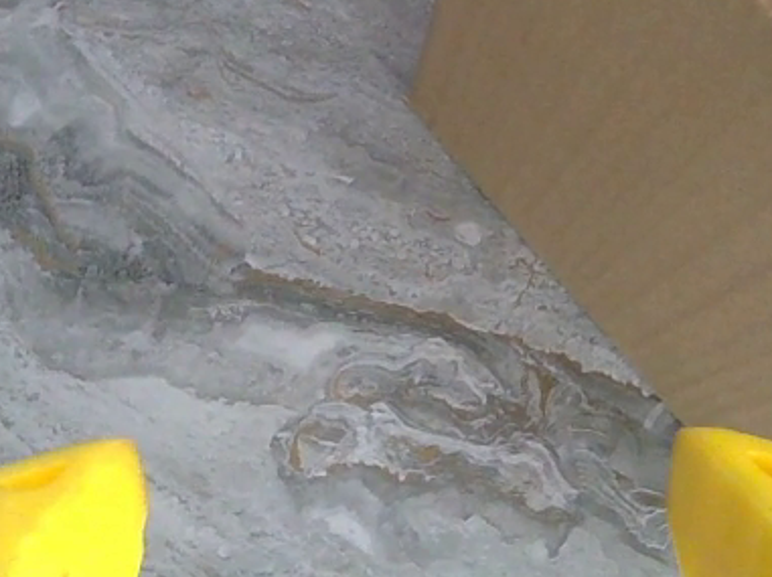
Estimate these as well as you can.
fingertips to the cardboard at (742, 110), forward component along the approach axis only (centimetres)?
10.7
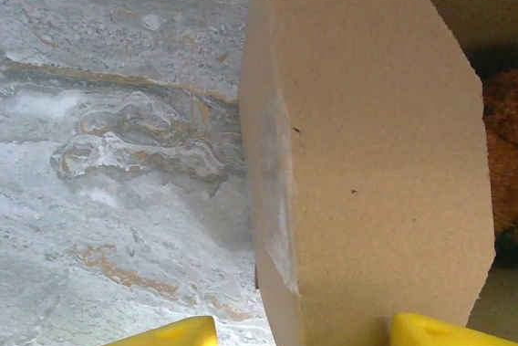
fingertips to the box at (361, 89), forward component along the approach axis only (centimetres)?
3.0
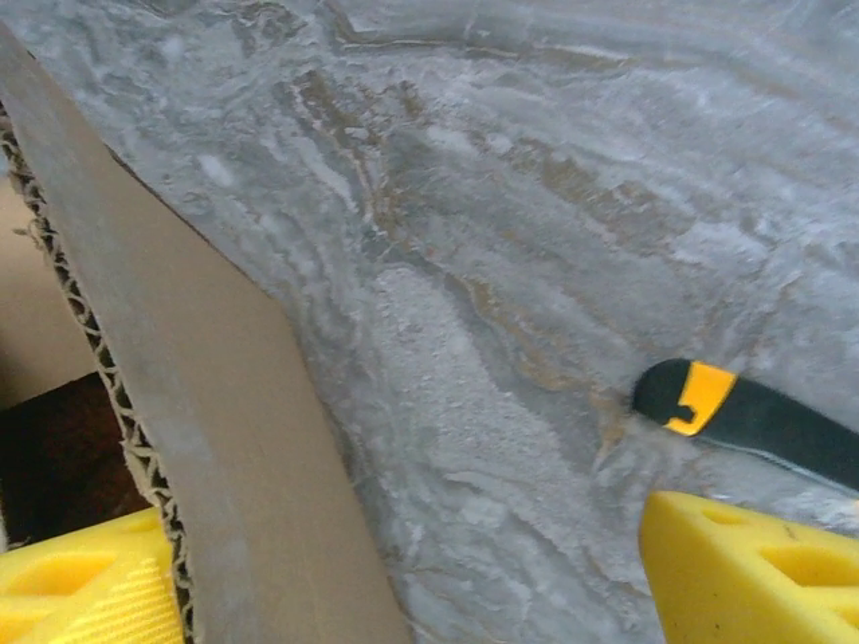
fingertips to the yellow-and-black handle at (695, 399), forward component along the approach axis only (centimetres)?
15.6
